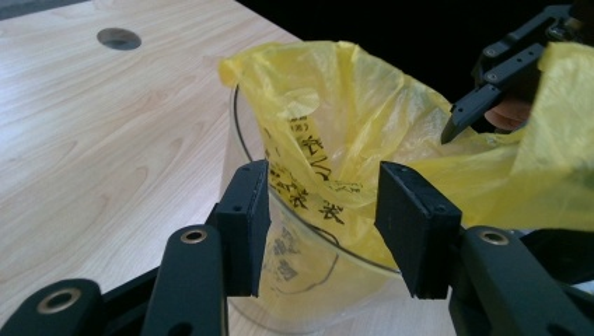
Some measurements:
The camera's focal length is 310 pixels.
### the depth at the spot at pixel 202,175? [centimeters] Return JSON.
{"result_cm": 30.0}

### The spot at pixel 213,20 and the spot at pixel 196,254: which is further from the camera? Return JSON.
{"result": "spot at pixel 213,20"}

### Which is farther away in this picture, the spot at pixel 97,84 or the spot at pixel 317,307? Return JSON.
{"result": "spot at pixel 97,84"}

### Estimate depth: the spot at pixel 112,209. [centimeters] Return JSON.
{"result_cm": 25.0}

### Where along the depth axis is the spot at pixel 94,207, counting from the camera? [centimeters] Return JSON.
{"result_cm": 24.5}

### If you stretched a string from the spot at pixel 112,209 straight to the spot at pixel 213,20, how long would it be? [centimeters] Return JSON.
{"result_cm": 36.2}

